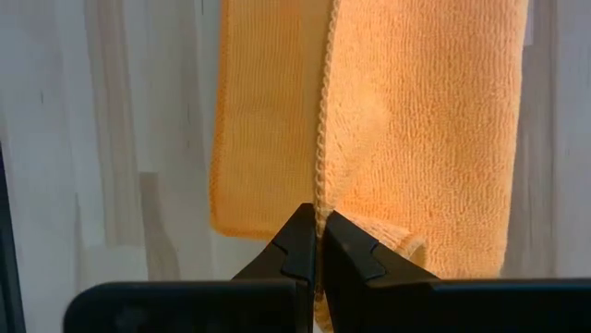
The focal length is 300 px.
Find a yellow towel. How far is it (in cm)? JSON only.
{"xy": [389, 148], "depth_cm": 13.3}
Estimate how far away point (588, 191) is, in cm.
15.2
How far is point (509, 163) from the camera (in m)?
0.138
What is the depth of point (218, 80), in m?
0.170
